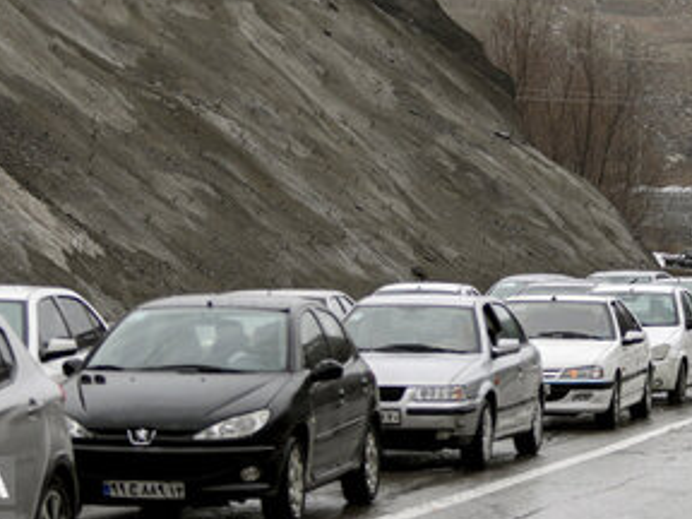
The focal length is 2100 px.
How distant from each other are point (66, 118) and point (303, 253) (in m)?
6.41

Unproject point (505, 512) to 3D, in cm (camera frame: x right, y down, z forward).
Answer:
(116, 184, 1525)

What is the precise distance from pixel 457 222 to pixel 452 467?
114 feet

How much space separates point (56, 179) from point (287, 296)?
22.0m

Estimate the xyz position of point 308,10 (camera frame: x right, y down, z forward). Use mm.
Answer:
(-997, -6675, 56405)

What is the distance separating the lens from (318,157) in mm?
48657

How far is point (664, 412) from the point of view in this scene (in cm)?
2643

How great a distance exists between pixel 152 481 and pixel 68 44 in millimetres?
30157

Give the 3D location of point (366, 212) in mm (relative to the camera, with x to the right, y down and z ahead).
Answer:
(472, -1078, 48340)

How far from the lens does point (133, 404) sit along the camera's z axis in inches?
552

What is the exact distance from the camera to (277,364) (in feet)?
48.0

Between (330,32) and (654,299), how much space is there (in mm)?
29572

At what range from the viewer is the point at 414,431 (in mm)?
18192

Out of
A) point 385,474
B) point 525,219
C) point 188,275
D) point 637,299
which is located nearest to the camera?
point 385,474

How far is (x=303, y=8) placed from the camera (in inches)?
2212

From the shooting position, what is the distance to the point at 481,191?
2241 inches

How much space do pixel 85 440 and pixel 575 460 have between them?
7007mm

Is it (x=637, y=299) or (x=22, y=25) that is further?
(x=22, y=25)

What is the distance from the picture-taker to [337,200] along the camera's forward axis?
47.5 m

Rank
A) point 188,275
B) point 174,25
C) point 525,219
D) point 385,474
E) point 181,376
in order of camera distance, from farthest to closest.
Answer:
point 525,219, point 174,25, point 188,275, point 385,474, point 181,376

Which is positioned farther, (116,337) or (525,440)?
(525,440)

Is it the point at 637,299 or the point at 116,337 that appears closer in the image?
the point at 116,337

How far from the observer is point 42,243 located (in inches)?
1349
